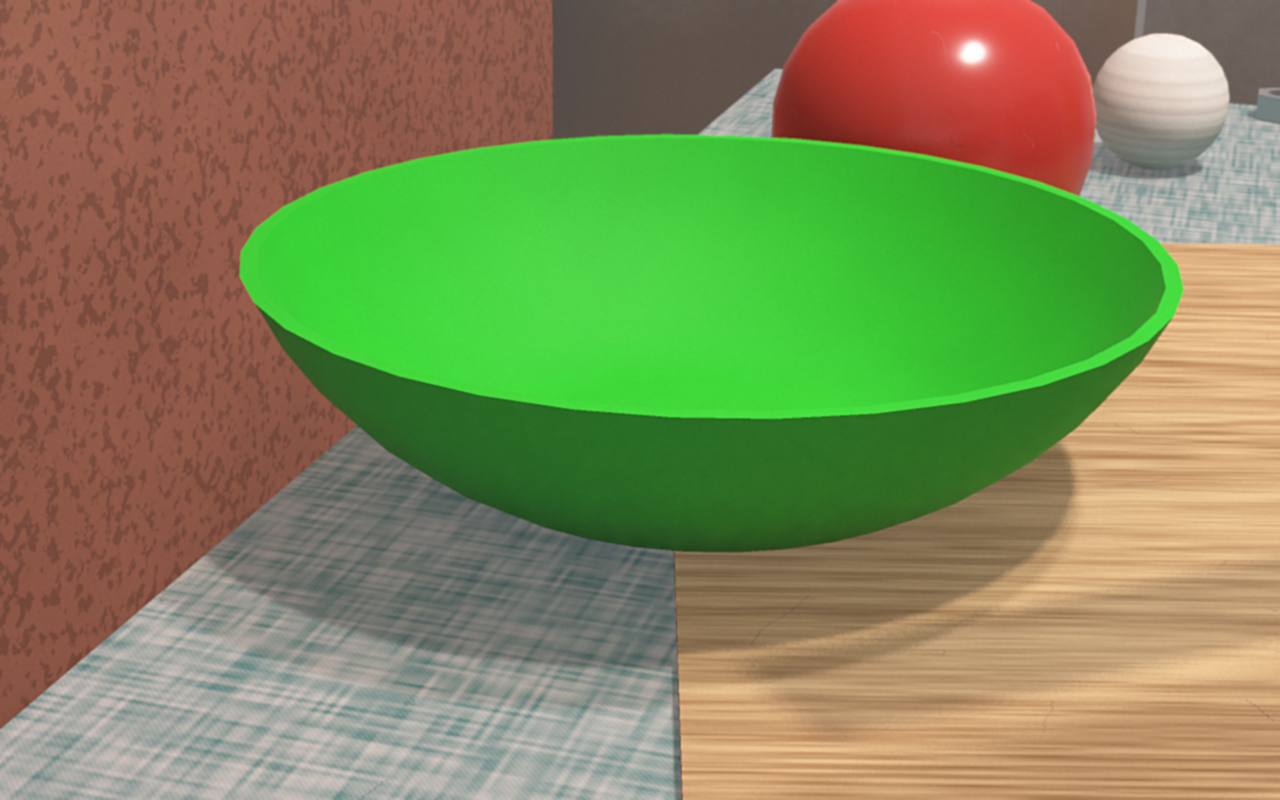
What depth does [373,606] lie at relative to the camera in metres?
0.33

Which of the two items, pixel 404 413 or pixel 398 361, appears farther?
pixel 398 361

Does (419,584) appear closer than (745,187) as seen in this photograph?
Yes

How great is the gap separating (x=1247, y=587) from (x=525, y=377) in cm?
14.8

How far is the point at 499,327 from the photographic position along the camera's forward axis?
410mm

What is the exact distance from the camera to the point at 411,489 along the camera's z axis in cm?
37.1

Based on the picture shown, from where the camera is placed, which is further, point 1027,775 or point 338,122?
point 338,122

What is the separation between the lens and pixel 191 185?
1.659 ft

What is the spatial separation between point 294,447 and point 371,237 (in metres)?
0.20

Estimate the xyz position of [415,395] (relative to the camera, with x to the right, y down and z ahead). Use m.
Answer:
(-0.034, -0.001, 0.299)

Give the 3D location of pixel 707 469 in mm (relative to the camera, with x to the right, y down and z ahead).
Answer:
(10, 10, 292)

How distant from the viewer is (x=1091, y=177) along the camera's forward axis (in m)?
0.59

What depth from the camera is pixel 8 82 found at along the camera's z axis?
0.42 meters

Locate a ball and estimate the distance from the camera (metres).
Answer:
(1160,101), 0.572 metres

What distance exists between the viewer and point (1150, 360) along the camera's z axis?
1.423 feet

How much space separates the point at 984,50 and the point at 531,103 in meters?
0.32

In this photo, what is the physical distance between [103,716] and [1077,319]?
192 mm

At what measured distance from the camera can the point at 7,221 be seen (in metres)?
0.43
